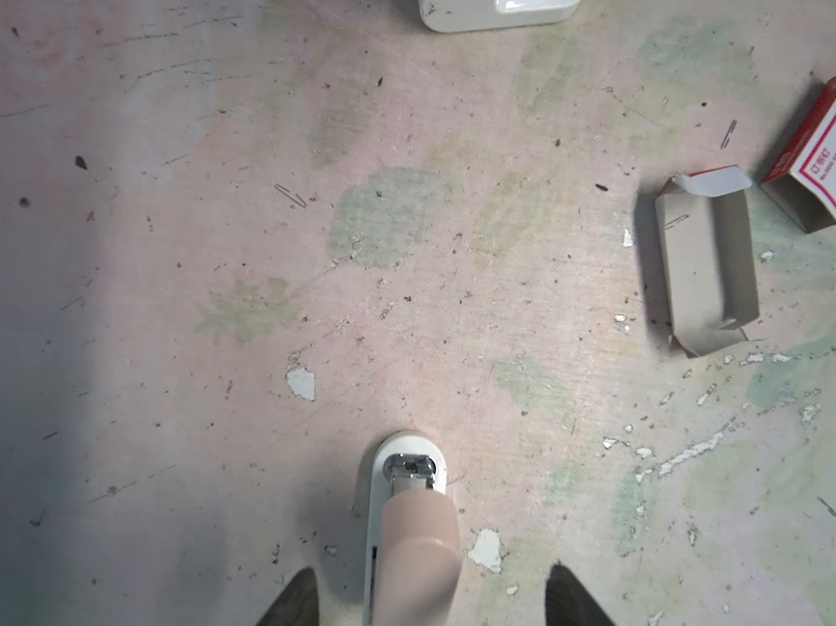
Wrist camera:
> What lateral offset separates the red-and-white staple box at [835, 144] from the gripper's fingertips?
right 0.160 m
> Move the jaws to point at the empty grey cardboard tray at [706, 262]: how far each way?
right 0.117 m / up 0.042 m
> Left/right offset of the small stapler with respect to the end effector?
left 0.004 m
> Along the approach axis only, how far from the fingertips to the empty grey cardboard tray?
0.103 m
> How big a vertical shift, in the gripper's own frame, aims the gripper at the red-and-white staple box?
up 0.084 m
